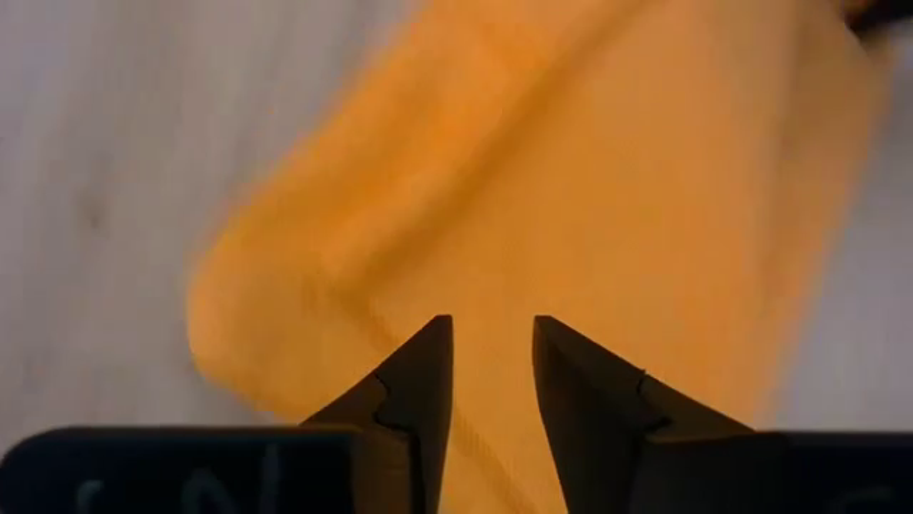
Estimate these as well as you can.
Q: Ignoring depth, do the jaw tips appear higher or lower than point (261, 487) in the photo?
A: higher
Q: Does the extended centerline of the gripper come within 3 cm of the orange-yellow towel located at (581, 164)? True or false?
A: false
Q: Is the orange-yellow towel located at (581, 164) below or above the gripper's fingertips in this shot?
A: above
